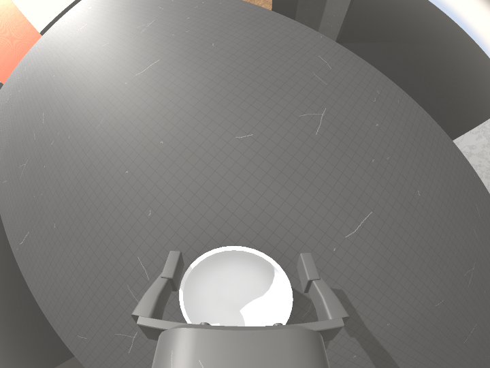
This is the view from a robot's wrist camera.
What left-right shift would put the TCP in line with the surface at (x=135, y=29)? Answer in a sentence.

The left/right gap between the gripper fingers and the surface at (x=135, y=29) measures 7 inches left.

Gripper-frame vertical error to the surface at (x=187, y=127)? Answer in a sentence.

In the wrist view, the vertical jog that puts the tool tip in line with the surface at (x=187, y=127) is 3 inches up.

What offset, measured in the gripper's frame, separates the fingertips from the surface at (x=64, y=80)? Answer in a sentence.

Using the gripper's own axes, the move from the fingertips to the surface at (x=64, y=80) is 11 inches left, 7 inches up and 7 inches forward.

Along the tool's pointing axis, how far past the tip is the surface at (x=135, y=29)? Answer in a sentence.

Counting only the direction the gripper points, the surface at (x=135, y=29) is ahead of the jaw tips by 9 inches.

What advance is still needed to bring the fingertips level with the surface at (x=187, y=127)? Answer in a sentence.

Along the tool axis, the surface at (x=187, y=127) sits beyond the tool tip by 4 inches.

